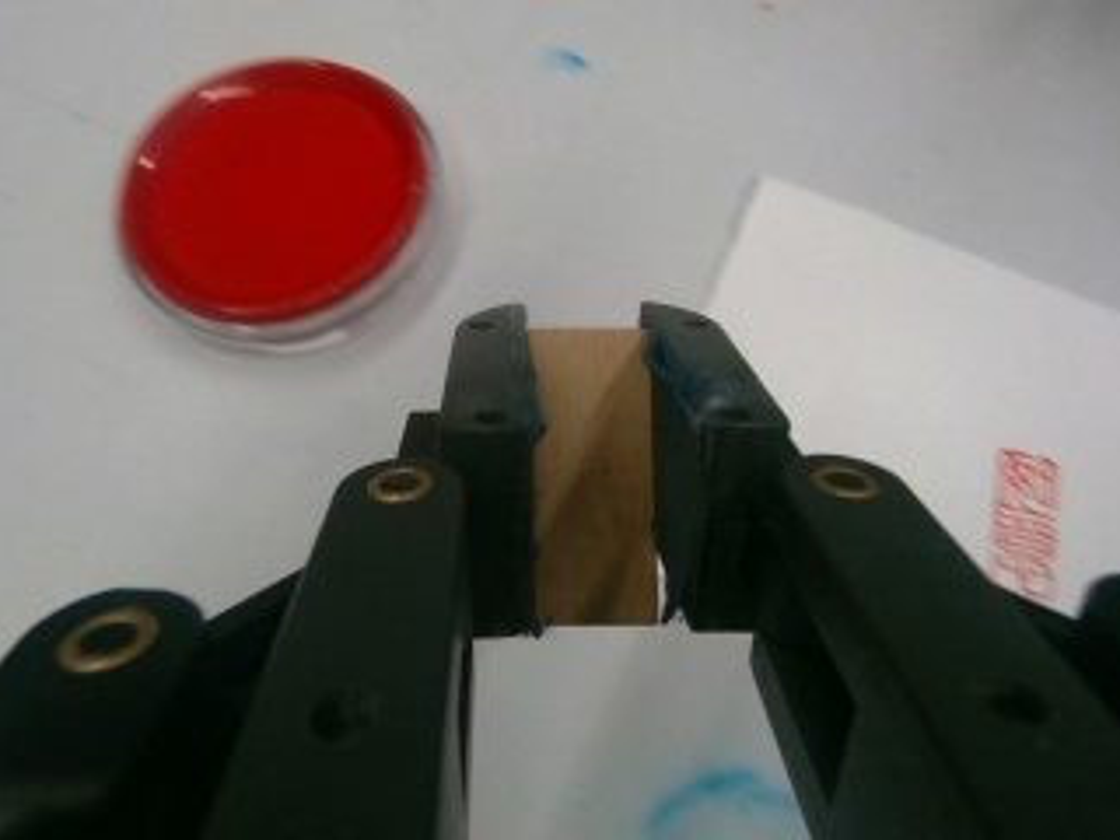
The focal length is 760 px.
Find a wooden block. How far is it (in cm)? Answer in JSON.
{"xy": [596, 547], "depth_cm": 9.9}
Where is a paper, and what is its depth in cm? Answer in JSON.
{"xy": [936, 365], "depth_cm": 17.9}
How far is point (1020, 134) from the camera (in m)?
0.200
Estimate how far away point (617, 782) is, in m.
0.152
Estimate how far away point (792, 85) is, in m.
0.208
